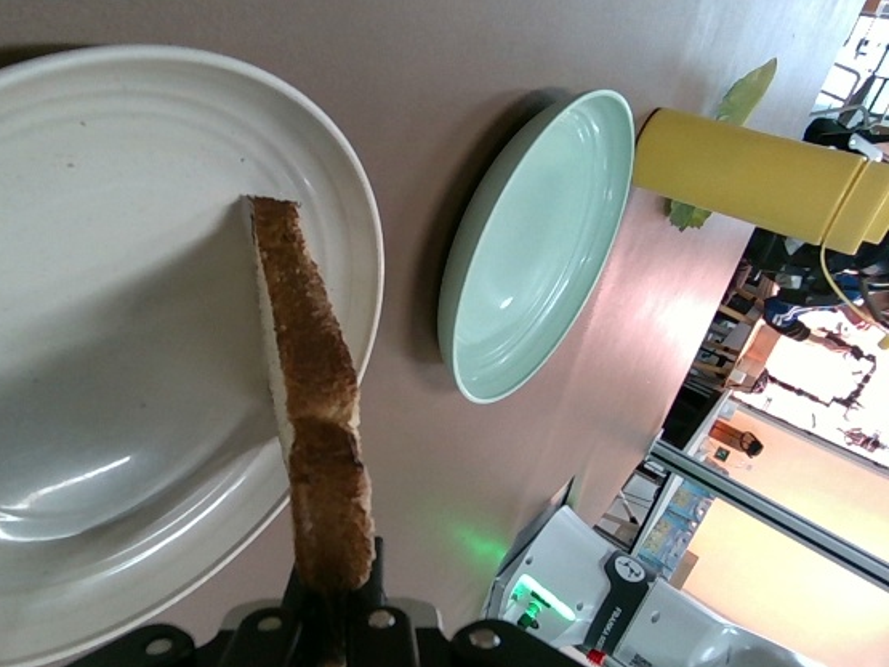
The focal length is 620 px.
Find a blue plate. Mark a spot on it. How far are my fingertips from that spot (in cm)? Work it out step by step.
Where the fingertips would meet: at (342, 573), depth: about 16.4 cm
Blue plate: at (539, 228), depth: about 40.8 cm
Ahead = object depth - fingertip depth = 40.8 - 16.4 = 24.4 cm
Right of the fingertips: about 11.4 cm
Down from the fingertips: about -13.5 cm
Total distance = sqrt(ahead^2 + right^2 + down^2) = sqrt(24.4^2 + 11.4^2 + (-13.5)^2) = 30.1 cm
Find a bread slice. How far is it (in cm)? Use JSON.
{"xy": [314, 380], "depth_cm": 13.6}
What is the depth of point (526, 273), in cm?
42.6
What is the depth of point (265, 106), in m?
0.18
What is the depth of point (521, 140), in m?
0.31
